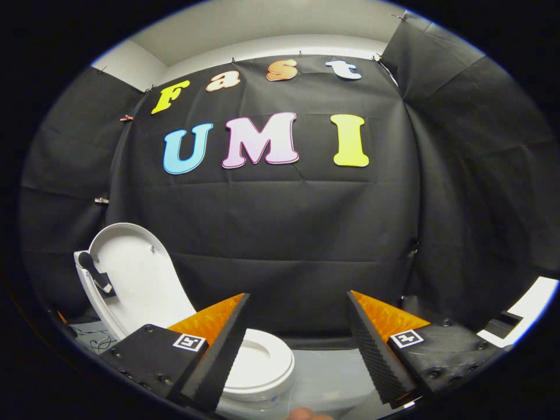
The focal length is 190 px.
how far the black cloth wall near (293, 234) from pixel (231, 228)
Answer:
27 cm.
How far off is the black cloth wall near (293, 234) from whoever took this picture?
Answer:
75 cm.
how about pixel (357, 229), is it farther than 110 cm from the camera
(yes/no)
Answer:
No.
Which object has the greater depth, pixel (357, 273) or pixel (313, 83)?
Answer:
Pixel (313, 83).
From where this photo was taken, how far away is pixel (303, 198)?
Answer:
77 cm.
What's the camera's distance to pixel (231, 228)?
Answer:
81 cm.
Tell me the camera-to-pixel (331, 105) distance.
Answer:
85 cm.
